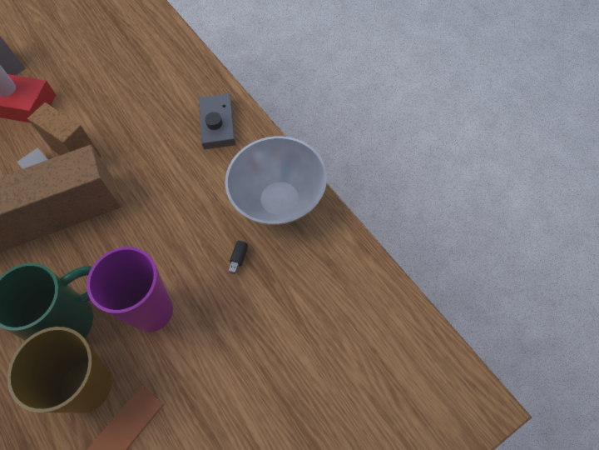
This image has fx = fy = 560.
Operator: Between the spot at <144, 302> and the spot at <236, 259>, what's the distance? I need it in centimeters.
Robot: 14cm.
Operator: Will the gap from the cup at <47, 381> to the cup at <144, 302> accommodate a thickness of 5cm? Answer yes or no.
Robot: No.
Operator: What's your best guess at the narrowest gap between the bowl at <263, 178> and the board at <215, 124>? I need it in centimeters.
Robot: 5cm.
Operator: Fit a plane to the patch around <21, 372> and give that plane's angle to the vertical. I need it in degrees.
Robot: 8°.
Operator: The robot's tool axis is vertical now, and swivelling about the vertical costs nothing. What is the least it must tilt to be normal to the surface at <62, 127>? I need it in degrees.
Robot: 0°.
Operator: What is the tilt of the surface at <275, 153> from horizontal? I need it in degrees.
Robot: 56°.
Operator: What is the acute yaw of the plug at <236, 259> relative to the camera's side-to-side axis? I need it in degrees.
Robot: 74°.
